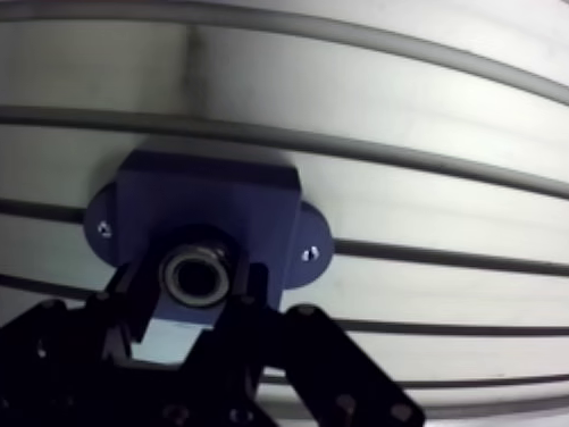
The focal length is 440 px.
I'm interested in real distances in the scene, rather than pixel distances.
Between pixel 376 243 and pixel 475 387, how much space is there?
0.153 meters

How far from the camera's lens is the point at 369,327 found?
9.56 inches

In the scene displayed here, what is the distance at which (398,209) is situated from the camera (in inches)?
8.09

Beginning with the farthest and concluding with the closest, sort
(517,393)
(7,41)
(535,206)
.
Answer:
(517,393), (535,206), (7,41)

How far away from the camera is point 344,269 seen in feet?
0.721

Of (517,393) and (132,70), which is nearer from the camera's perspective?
(132,70)

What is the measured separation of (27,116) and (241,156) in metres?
0.108

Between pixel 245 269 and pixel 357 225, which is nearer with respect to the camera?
pixel 245 269

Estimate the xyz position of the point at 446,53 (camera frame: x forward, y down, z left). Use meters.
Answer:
(0.178, -0.072, -0.073)

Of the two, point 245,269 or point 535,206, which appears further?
point 535,206

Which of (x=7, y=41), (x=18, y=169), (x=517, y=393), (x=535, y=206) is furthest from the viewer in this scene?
(x=517, y=393)

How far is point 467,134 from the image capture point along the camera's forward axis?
0.189 m

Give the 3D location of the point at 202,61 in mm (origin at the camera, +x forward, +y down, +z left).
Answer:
(170, -63, 33)

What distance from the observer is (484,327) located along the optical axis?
25.2 cm

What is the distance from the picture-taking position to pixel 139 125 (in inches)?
7.34

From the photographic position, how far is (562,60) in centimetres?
17.2

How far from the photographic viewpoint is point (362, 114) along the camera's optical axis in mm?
183

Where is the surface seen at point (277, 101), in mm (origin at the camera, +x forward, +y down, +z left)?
(180, -47, 3)

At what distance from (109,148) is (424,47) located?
0.148 m

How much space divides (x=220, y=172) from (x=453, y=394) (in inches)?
9.01

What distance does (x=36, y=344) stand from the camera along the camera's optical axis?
107mm

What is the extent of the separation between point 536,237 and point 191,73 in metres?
0.200

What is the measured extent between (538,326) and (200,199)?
9.41 inches
